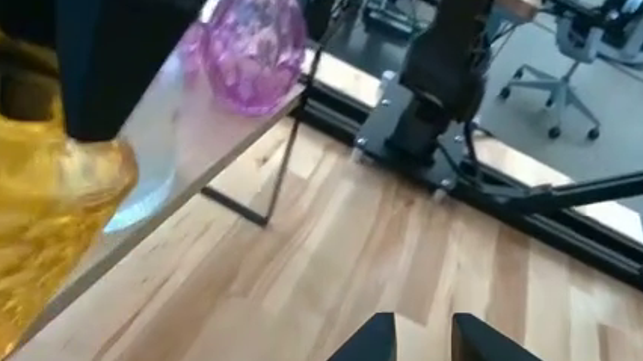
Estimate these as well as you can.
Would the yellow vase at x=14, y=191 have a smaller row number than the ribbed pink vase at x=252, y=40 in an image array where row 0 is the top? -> No.
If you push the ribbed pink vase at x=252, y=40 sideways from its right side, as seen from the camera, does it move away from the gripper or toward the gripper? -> Away from the gripper.
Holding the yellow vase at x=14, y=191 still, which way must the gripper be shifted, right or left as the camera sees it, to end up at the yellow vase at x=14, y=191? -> Left.
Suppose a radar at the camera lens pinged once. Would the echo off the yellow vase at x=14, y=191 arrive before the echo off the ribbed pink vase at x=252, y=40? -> Yes.
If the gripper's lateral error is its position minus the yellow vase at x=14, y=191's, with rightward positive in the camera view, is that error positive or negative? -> Positive.
